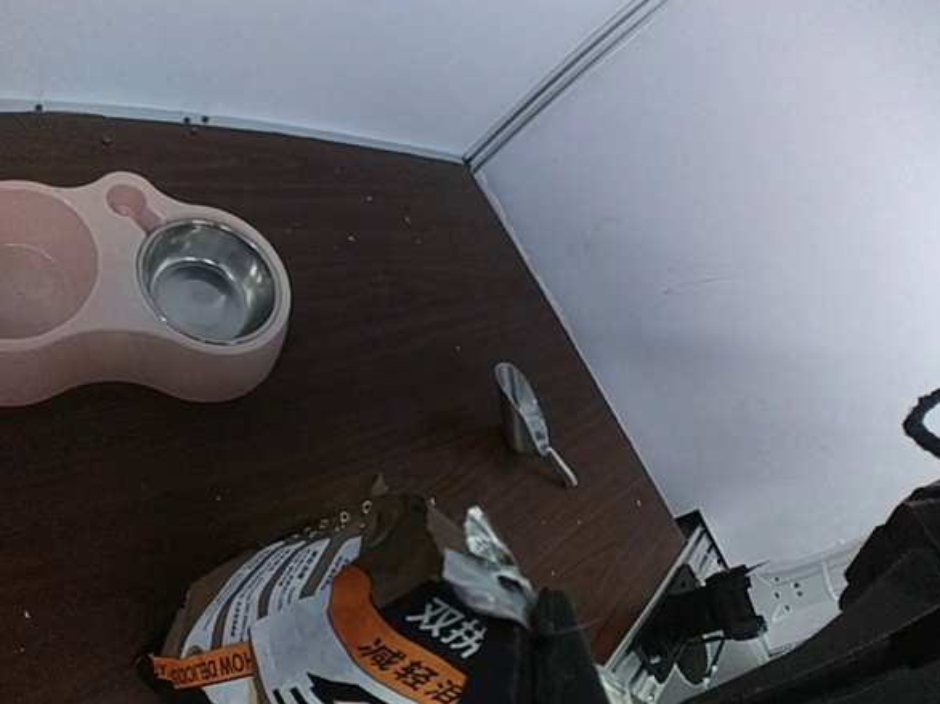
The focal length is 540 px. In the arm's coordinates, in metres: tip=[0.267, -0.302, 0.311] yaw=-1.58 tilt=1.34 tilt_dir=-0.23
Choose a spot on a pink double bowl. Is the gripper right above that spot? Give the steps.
Pink double bowl: at (130, 284)
Spot straight below the gripper: (194, 683)
Gap right in the image ~ -0.150 m
Gap up in the image ~ 0.210 m
Image right, in the arm's axes = (cos(yaw), sin(yaw)) = (cos(-1.58), sin(-1.58)) = (-0.009, -1.000)
Image up, in the arm's axes = (-sin(yaw), cos(yaw)) = (1.000, -0.009)
Move = gap right * image right + gap up * image up = -0.150 * (-0.009, -1.000) + 0.210 * (1.000, -0.009) = (0.211, 0.148) m
Target = tip + move = (0.267, -0.302) + (0.211, 0.148) = (0.478, -0.154) m
Length of the move = sqrt(0.211**2 + 0.148**2) = 0.258 m
Lined up (within 0.02 m)? 0.258 >= 0.02, so no
